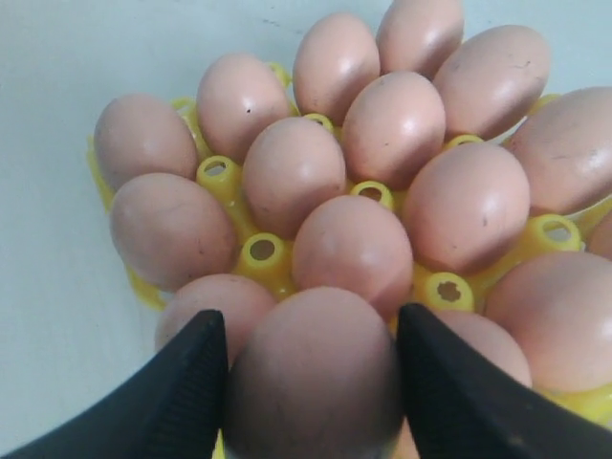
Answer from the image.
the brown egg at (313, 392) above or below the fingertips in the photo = below
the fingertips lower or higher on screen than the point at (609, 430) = higher
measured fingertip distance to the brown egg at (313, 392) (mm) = 26
